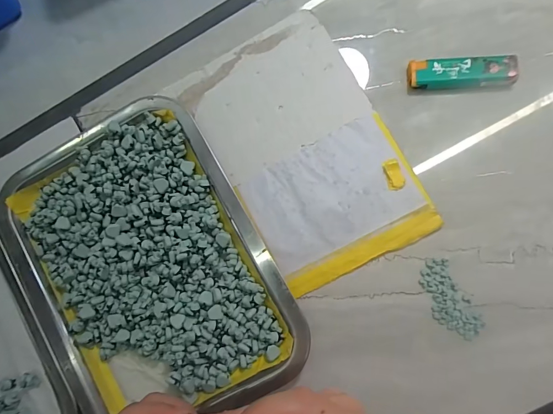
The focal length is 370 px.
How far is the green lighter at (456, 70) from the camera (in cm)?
29.4
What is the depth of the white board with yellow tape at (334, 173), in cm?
30.4
